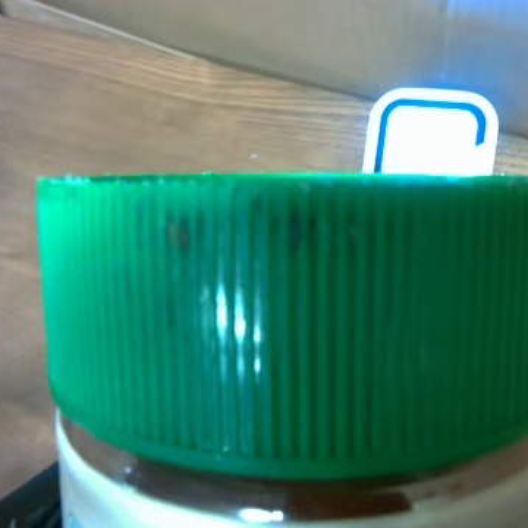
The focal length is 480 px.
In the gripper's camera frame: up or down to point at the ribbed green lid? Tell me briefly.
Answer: Move up in the image.
